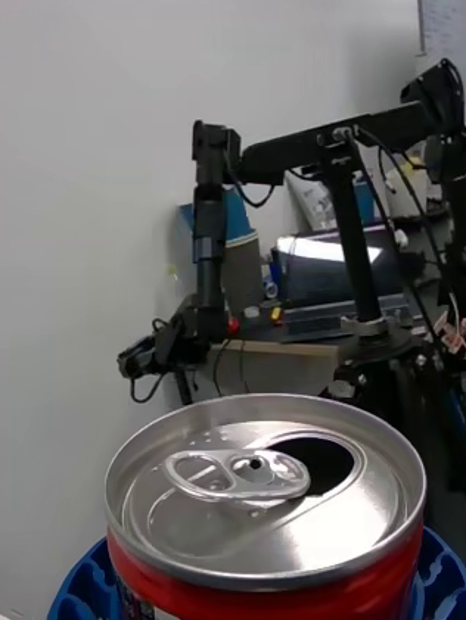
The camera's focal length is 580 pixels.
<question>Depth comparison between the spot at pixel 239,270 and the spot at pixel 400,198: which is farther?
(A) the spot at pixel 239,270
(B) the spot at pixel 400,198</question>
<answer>(B)</answer>
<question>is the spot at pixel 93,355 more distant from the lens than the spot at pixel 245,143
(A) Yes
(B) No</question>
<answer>(B)</answer>
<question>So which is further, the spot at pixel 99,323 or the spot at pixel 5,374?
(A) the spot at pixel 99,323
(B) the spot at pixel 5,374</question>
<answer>(A)</answer>
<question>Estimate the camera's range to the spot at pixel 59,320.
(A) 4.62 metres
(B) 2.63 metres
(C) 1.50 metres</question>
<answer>(C)</answer>
